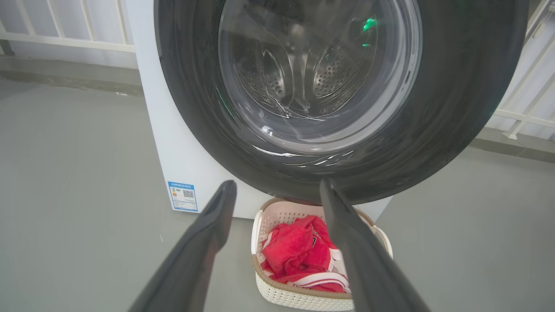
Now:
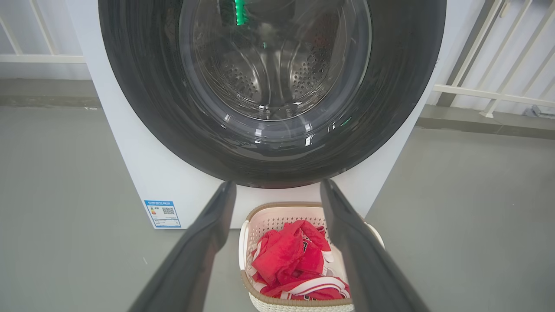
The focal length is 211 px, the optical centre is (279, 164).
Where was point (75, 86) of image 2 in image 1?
[110, 72]
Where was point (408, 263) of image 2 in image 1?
[414, 272]
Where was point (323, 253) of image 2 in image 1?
[331, 250]
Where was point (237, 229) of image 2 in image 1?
[250, 219]
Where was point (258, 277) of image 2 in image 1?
[266, 265]
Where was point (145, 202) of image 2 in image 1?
[169, 183]
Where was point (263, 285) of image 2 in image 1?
[270, 273]
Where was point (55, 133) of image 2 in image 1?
[88, 114]
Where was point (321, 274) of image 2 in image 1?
[326, 270]
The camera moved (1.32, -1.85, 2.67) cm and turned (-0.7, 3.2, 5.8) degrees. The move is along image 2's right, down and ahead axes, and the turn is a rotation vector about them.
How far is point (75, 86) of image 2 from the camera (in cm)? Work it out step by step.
In image 1: (110, 72)
Lens distortion: too large to triangulate
Estimated depth ≈ 107.5 cm
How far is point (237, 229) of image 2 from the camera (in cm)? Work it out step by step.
In image 1: (250, 219)
Lens distortion: small
Without the rotation = (250, 219) rotated by (0.7, -3.2, -5.8) degrees = (244, 220)
Parallax in y = 220 - 229 = -9 px, too small to triangulate
Estimated depth ≈ 64.1 cm
